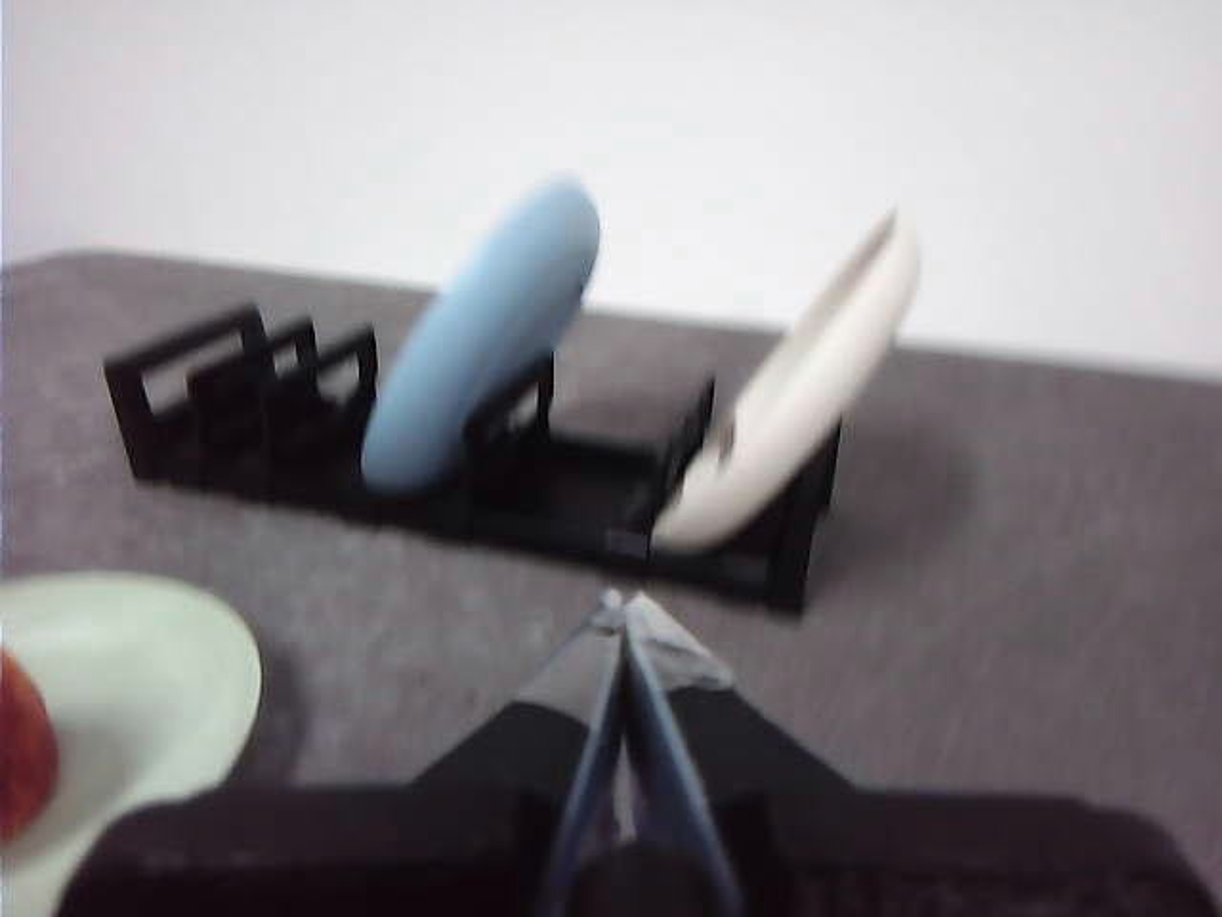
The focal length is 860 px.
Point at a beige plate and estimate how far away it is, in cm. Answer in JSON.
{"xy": [802, 392], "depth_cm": 30.3}
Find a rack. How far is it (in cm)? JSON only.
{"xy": [251, 423], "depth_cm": 52.1}
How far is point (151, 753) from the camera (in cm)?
32.9
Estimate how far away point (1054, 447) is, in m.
0.572
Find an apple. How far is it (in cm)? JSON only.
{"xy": [21, 747], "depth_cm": 28.2}
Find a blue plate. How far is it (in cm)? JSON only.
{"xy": [487, 335], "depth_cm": 36.9}
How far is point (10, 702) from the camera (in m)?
0.282
